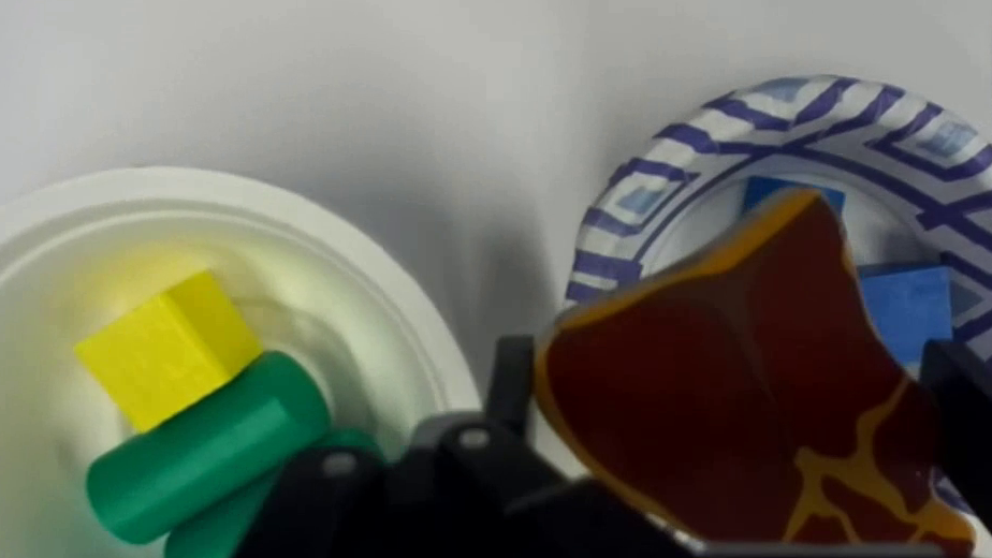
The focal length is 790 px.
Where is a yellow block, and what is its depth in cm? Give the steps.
Pixel: (169, 353)
Endpoints: (140, 305), (200, 398)
Size in pixels = √((200 - 140)² + (398 - 305)²) = 111 px
True size ≈ 2.9 cm
Depth = focal length × true size / size in pixels = 790 × 2.9 / 111 = 20.6 cm
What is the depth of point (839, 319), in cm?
15.6
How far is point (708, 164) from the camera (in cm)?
22.4
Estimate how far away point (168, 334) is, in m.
0.209
